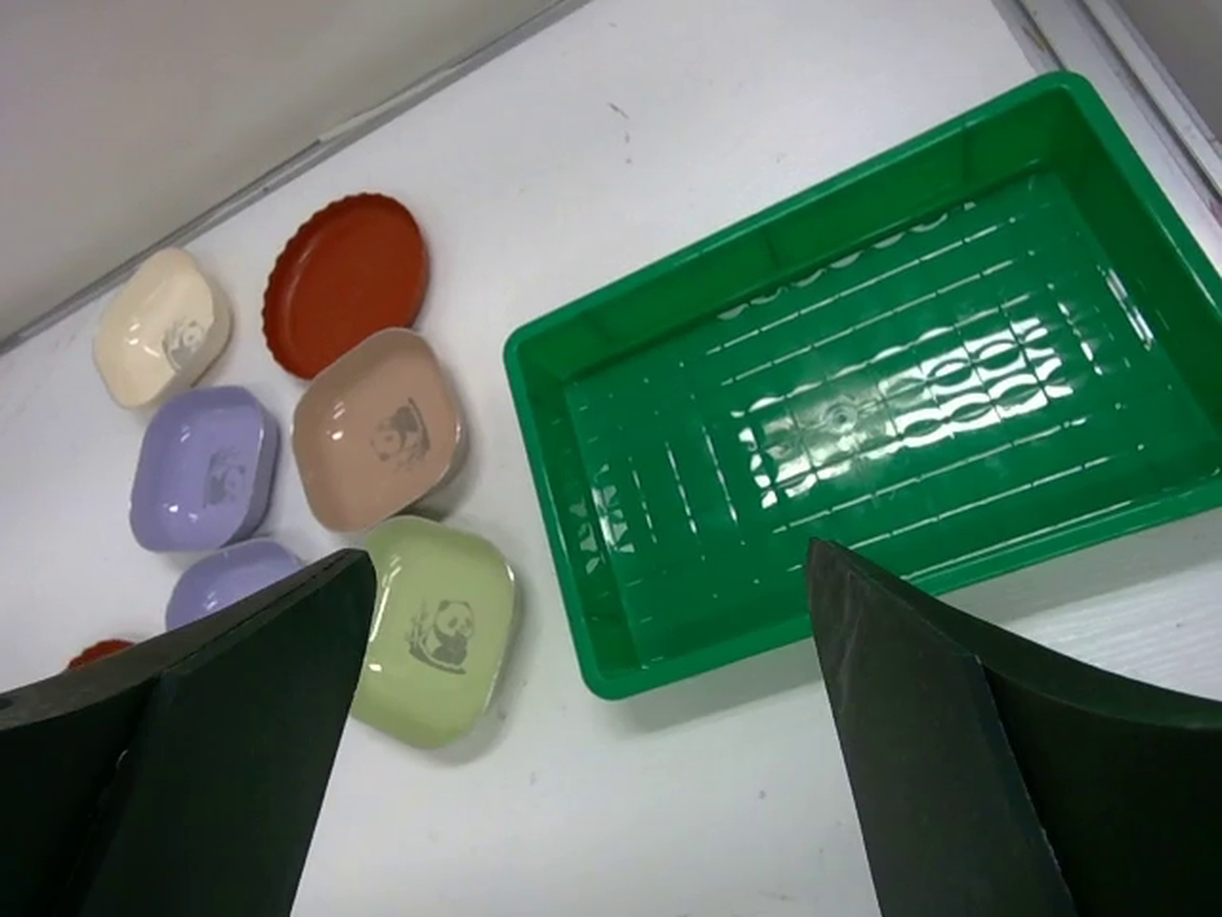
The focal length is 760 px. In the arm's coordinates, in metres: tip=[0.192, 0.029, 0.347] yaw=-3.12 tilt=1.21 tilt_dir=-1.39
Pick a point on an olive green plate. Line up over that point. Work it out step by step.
Olive green plate: pixel (442, 619)
Where the gripper would land: (826, 654)
Offset right in the image ≈ -0.265 m
Offset up in the image ≈ 0.033 m
Image right, in the arm's axes = (cos(yaw), sin(yaw)) = (cos(-3.12), sin(-3.12)) = (-1.000, -0.022)
Image up, in the arm's axes = (-sin(yaw), cos(yaw)) = (0.022, -1.000)
Move = offset right × image right + offset up × image up = -0.265 × (-1.000, -0.022) + 0.033 × (0.022, -1.000) = (0.266, -0.027) m
New position = tip + move = (0.192, 0.029) + (0.266, -0.027) = (0.458, 0.002) m
Length of the move = √(0.266² + (-0.027)²) = 0.267 m
Lined up before moving (within 0.02 m)? 0.267 ≥ 0.02, so no
